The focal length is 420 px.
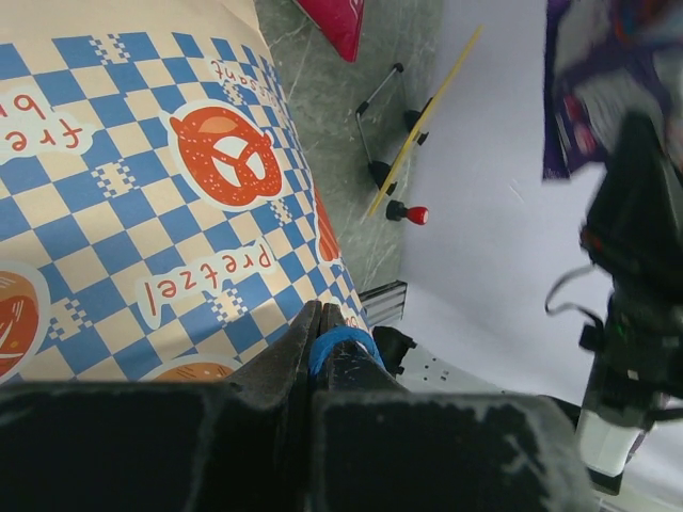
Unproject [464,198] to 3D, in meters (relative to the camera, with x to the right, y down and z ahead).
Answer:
(0.262, -0.127, 0.880)

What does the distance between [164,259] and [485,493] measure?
165mm

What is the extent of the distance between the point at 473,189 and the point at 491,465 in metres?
0.892

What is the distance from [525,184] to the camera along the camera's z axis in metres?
0.809

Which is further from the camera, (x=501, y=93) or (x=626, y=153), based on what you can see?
(x=501, y=93)

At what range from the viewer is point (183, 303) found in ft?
0.559

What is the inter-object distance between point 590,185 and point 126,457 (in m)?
0.868

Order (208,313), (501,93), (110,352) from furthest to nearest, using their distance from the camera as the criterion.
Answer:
(501,93) > (208,313) > (110,352)

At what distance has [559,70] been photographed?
0.937 ft

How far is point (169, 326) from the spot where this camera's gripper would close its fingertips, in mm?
72

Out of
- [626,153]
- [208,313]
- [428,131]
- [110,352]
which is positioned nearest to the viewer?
[110,352]

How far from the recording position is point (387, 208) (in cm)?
82.1

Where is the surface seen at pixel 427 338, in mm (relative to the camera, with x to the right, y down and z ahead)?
(204, 186, 978)

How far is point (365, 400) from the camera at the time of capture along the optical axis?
0.111 feet

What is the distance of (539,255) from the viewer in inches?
32.08

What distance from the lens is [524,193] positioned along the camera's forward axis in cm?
81.2

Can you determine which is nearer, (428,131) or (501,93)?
(501,93)

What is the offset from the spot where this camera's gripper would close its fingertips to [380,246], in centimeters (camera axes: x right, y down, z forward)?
(7.9, -4.3, 68.8)

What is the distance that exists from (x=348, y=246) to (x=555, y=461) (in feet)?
2.311

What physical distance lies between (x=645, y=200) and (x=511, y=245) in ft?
1.951

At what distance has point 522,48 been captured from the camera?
0.784 m

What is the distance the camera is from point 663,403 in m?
0.346

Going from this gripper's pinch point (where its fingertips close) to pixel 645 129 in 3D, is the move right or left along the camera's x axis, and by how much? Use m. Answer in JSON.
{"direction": "right", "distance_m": 0.186}

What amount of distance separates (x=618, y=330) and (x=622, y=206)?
103 millimetres

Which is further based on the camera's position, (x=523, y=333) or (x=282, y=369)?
(x=523, y=333)

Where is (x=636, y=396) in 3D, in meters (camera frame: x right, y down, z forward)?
(0.247, 0.115, 0.345)

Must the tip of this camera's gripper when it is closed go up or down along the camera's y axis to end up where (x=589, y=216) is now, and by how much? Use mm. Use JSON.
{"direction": "up", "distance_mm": 50}
